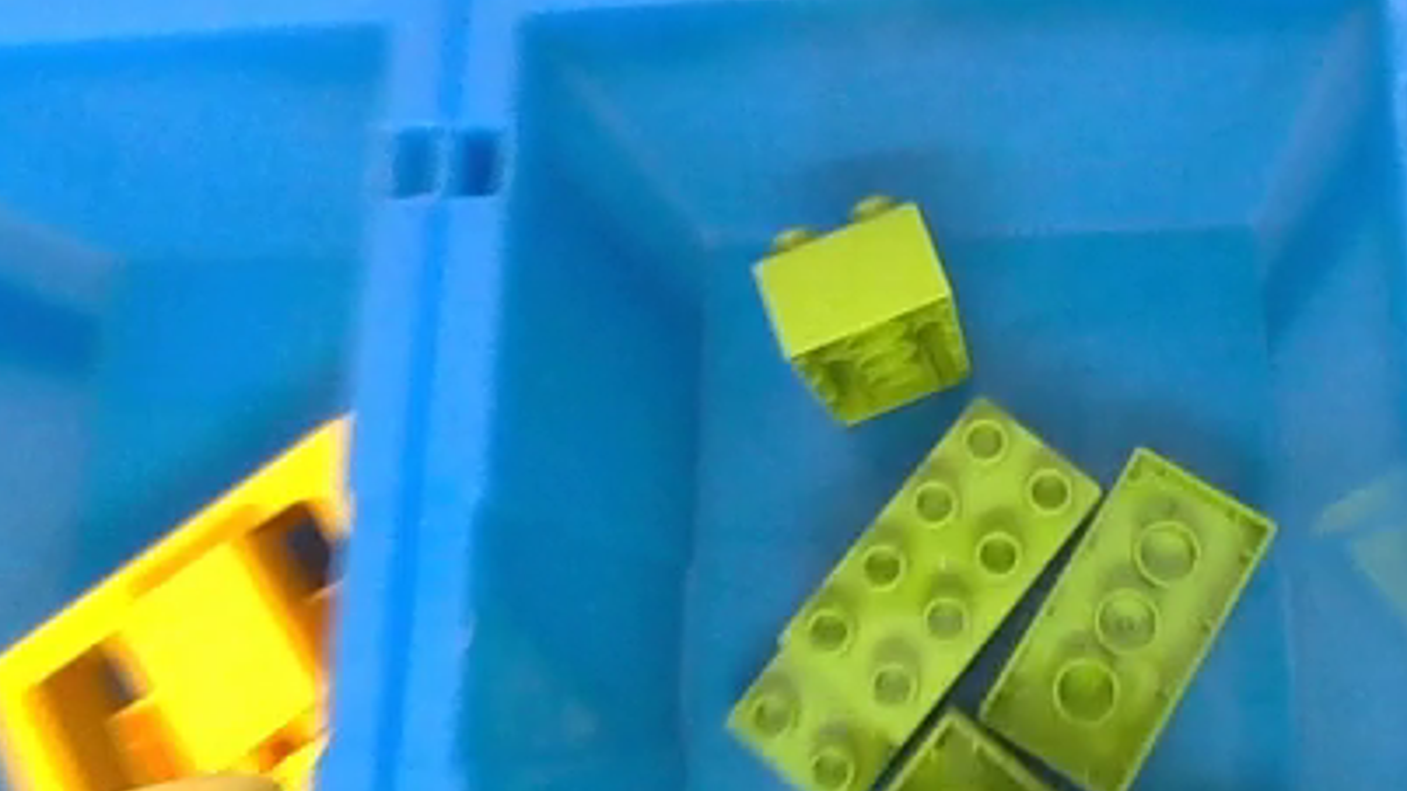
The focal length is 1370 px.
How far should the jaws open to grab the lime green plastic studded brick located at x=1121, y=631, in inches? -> Approximately 1.2 inches.
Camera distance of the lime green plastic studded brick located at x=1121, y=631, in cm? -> Approximately 27.2 centimetres.
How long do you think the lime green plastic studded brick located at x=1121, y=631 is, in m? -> Approximately 0.063 metres.
